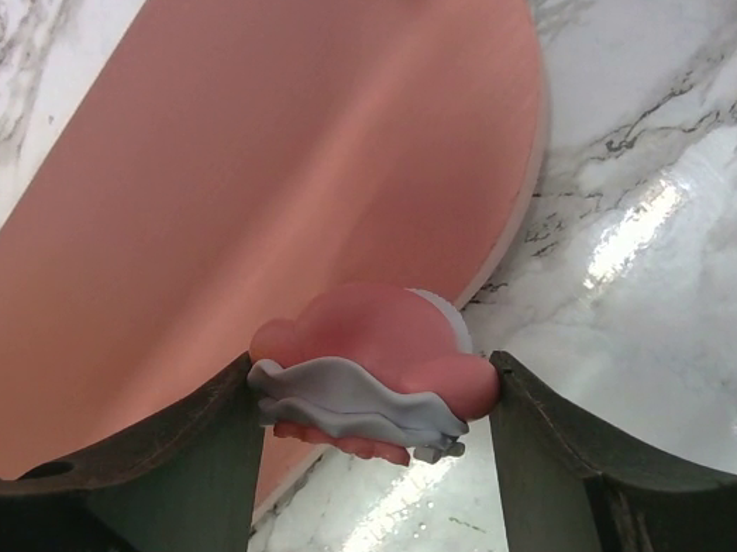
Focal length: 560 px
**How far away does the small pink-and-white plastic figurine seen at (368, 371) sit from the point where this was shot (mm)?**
Close to 121 millimeters.

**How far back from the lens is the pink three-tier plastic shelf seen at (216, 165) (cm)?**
I'd say 21.2 centimeters.

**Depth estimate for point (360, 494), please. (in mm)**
210 millimeters, roughly.

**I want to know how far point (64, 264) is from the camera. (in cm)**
Estimated at 24.5 centimeters.

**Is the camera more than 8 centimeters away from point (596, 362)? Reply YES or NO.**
YES

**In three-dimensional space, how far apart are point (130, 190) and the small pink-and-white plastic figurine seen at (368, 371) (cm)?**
Somewhere around 15.6 centimeters.

